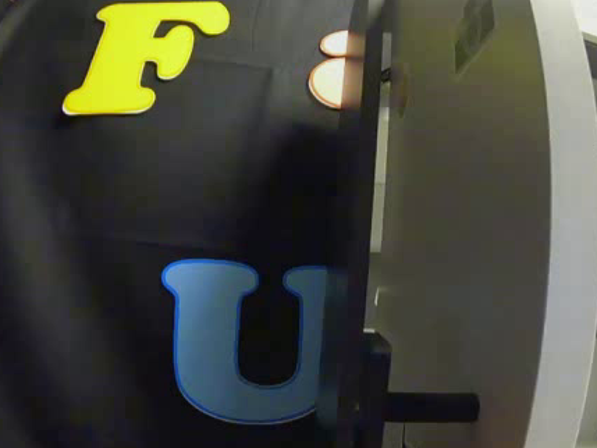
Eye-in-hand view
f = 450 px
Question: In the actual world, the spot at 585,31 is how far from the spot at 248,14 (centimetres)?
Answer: 59.0 centimetres

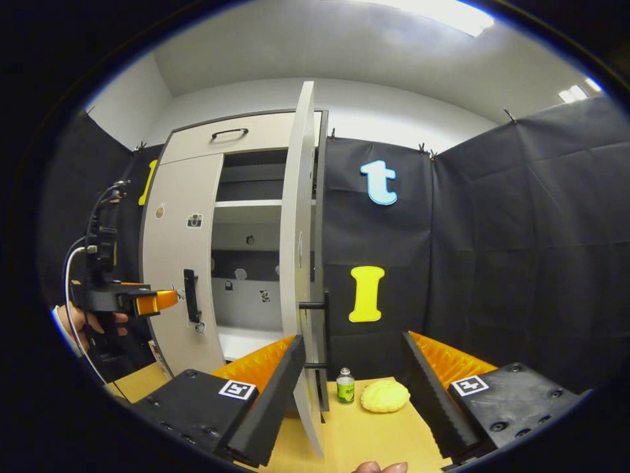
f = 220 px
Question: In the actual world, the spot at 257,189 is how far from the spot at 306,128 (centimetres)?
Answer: 58.8 centimetres

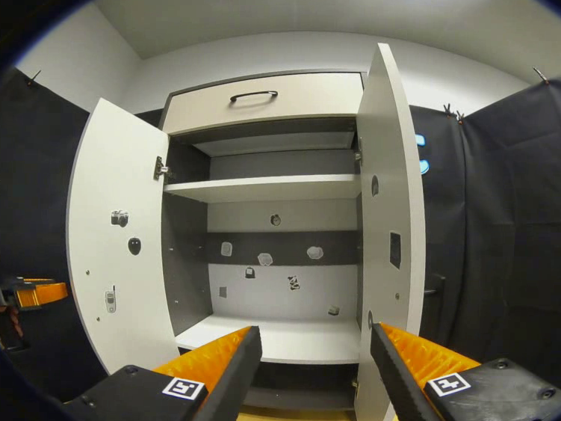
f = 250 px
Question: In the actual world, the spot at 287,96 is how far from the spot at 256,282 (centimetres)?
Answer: 65.8 centimetres

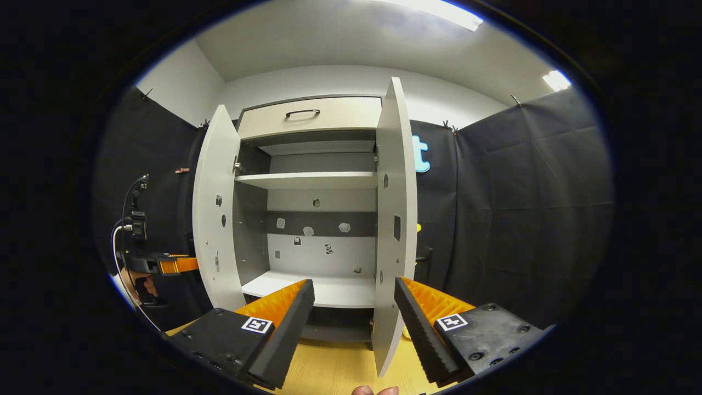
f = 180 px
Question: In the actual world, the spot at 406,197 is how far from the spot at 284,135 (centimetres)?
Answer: 49.0 centimetres

